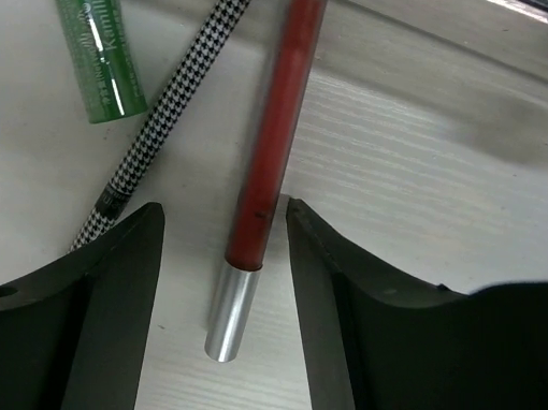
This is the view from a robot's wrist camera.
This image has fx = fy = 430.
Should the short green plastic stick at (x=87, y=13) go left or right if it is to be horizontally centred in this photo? right
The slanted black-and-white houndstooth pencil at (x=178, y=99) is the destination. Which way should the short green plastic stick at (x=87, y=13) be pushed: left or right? right
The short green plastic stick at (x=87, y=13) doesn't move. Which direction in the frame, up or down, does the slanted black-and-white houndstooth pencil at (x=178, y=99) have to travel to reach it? up
